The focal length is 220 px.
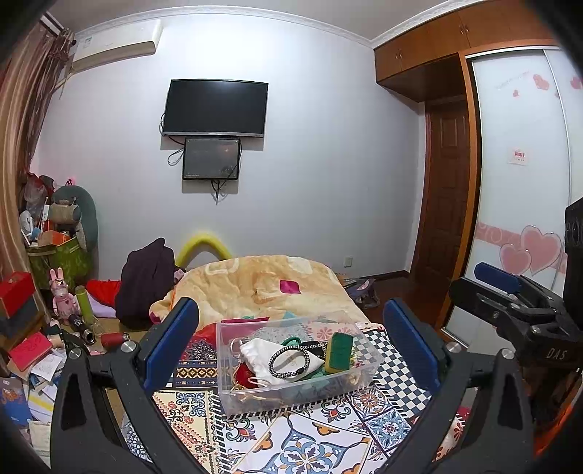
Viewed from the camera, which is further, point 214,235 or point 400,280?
point 400,280

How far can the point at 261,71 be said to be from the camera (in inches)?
54.95

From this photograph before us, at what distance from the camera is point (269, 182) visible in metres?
1.655

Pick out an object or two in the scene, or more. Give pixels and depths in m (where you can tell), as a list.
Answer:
- white drawstring cloth pouch (262, 356): 0.316 m
- black-and-white braided bracelet (289, 360)

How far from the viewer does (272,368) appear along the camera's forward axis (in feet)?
0.952

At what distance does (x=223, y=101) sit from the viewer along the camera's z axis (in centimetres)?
131.9

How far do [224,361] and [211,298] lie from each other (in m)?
0.523

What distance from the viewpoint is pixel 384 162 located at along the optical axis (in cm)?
196.0

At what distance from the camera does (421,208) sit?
2.175 meters

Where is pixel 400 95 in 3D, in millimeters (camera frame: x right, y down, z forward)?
(1169, -1499, 1851)

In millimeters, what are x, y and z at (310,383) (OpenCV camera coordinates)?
(26, 207, 265)

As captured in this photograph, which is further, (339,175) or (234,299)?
(339,175)

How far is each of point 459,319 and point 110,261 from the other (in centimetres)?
263.0

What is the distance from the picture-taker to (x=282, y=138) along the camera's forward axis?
5.242 feet

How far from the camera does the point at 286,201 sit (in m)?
1.737

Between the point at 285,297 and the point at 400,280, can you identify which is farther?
the point at 400,280

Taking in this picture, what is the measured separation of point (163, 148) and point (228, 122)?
0.502m

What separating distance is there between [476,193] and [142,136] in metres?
2.279
